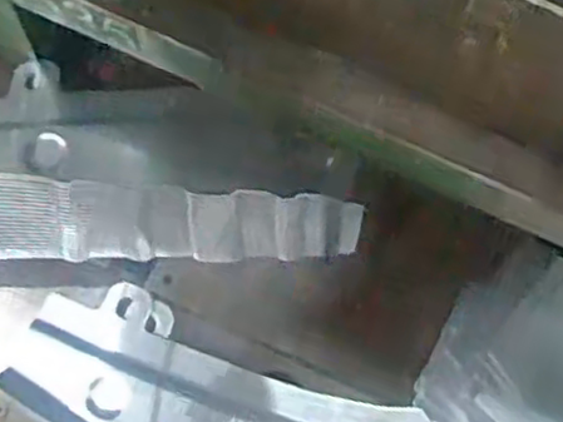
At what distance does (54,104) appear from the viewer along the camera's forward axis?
24.46 inches

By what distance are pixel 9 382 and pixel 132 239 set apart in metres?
0.15

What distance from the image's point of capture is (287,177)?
2.020 feet

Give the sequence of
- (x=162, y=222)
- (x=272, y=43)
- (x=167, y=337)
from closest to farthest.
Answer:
(x=272, y=43) → (x=162, y=222) → (x=167, y=337)

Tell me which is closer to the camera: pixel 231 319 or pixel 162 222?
pixel 162 222

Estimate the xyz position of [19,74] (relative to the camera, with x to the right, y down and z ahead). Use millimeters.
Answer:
(-190, -99, 621)

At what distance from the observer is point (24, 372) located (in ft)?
2.01

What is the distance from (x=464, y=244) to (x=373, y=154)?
5.32 inches

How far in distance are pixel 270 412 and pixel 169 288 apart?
0.12 meters

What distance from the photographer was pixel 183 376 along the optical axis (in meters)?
0.60

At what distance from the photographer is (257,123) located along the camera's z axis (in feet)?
1.99

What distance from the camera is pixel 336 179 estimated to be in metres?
0.62

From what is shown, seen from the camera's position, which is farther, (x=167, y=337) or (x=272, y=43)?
(x=167, y=337)

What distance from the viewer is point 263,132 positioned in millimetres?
610

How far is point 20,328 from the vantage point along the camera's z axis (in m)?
0.63

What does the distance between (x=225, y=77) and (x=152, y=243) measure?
0.13 meters

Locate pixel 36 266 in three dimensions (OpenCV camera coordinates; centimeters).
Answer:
(-18.4, 4.2, 63.8)

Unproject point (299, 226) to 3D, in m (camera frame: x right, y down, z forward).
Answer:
(0.011, 0.010, 0.530)

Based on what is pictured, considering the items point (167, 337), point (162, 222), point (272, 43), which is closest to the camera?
point (272, 43)

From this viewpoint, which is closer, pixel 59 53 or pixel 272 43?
pixel 272 43

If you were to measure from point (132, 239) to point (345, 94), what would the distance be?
17.2cm

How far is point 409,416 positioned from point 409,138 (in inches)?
8.15

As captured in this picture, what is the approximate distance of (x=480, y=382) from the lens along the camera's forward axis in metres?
0.56
